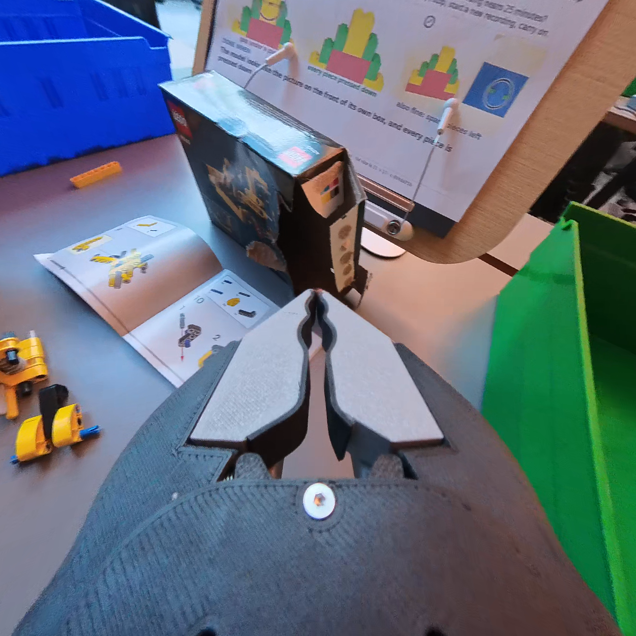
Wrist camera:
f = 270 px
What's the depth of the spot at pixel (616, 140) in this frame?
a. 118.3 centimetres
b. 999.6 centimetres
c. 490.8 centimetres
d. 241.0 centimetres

a. 118.3 centimetres

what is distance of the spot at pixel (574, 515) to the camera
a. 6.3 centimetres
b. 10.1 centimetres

b. 10.1 centimetres

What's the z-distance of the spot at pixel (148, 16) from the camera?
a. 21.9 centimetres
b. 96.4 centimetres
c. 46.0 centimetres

b. 96.4 centimetres

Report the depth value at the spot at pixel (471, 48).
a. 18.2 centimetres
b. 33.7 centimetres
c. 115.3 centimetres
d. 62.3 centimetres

a. 18.2 centimetres

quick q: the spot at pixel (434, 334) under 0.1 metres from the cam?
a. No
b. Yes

a. No

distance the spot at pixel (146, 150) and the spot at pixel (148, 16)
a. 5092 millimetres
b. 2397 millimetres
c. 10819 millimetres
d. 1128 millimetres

d. 1128 millimetres

